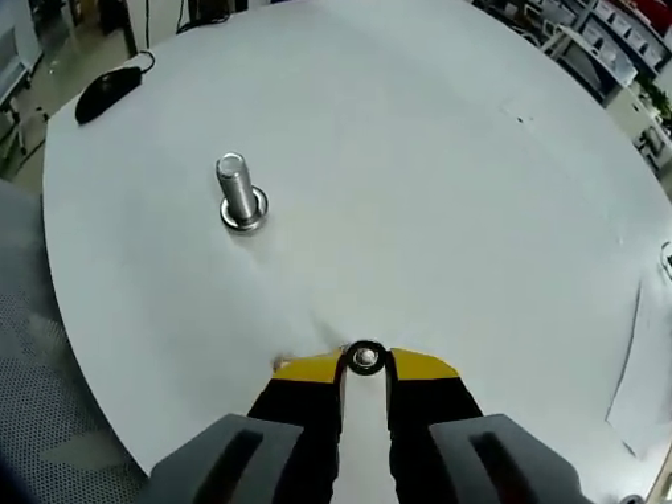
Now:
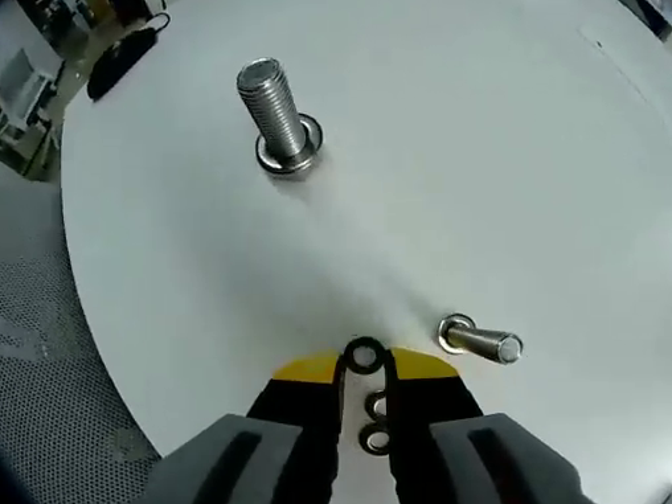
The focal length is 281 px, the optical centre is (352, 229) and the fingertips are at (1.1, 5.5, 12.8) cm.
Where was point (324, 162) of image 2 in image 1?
[270, 222]
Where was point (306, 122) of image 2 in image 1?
[257, 193]
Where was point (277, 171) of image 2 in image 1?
[233, 227]
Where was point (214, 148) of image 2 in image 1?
[185, 200]
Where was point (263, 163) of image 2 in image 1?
[224, 220]
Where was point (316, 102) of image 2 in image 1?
[268, 162]
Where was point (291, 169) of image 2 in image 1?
[244, 228]
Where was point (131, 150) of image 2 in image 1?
[113, 182]
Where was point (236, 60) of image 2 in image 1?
[205, 123]
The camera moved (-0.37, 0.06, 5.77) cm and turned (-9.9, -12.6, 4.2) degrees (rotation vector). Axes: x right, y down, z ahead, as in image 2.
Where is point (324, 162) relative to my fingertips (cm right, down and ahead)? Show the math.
In image 1: (270, 222)
Lens distortion: too large to triangulate
Depth ≈ 14.9 cm
Right of the camera = (x - centre x) * depth / focal length = (324 - 352) * 14.9 / 281 = -1.5 cm
Down from the camera = (y - centre y) * depth / focal length = (162 - 229) * 14.9 / 281 = -3.6 cm
Offset = (right, down, depth) - fingertips = (-1.5, -3.6, 14.9) - (1.1, 5.5, 12.8) = (-2.6, -9.1, 2.1) cm
Between the fingers? no
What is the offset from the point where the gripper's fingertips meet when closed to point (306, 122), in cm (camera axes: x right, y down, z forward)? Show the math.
In image 1: (257, 193)
Lens distortion: too large to triangulate
Depth ≈ 13.7 cm
Right of the camera ≈ -2.4 cm
Down from the camera ≈ -5.6 cm
Offset = (right, down, depth) - fingertips = (-2.4, -5.6, 13.7) - (1.1, 5.5, 12.8) = (-3.5, -11.1, 0.9) cm
Between the fingers? no
